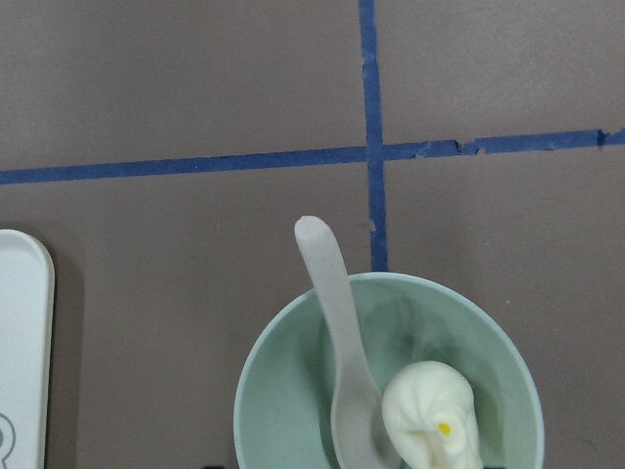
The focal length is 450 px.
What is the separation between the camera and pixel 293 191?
27.7cm

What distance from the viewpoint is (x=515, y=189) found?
0.843 feet

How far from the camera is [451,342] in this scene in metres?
0.231

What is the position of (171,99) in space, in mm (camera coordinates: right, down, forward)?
(-94, -88, 298)

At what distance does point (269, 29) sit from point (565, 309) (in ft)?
0.803

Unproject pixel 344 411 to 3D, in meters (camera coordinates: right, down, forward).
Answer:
(0.017, 0.098, 0.247)

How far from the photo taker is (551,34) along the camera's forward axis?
0.867 ft

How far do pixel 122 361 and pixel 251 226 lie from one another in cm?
11.6

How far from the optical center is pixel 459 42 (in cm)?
27.2

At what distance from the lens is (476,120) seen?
0.869ft

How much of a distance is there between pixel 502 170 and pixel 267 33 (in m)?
0.170

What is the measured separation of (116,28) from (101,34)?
0.012 m

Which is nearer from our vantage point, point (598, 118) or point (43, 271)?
point (598, 118)

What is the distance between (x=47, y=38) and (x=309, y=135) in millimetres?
206

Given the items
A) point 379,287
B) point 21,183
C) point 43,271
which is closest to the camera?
point 379,287

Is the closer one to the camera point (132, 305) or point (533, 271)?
point (533, 271)

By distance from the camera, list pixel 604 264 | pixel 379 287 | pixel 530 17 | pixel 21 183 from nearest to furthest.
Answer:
pixel 379 287
pixel 604 264
pixel 530 17
pixel 21 183

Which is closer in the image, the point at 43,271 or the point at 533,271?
the point at 533,271

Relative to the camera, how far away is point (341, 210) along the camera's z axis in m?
0.271

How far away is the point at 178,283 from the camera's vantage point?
0.281m

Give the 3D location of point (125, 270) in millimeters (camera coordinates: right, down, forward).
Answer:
(-120, 24, 288)

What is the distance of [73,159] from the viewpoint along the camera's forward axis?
304 mm
